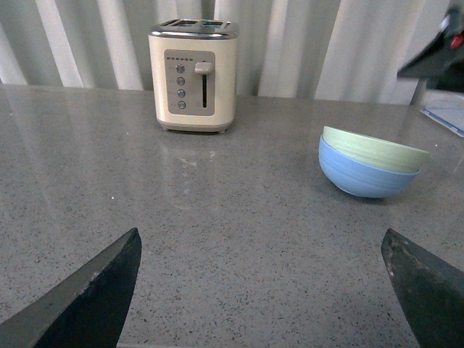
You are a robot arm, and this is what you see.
If the arm reached for the image centre instead of the green bowl at <386, 155>, which way would it need to shift to reach the green bowl at <386, 155>, left or right? Return JSON.
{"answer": "right"}

Which edge of the photo, right or left, is the blue bowl at <359, 179> nearer to? Return JSON.
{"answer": "right"}

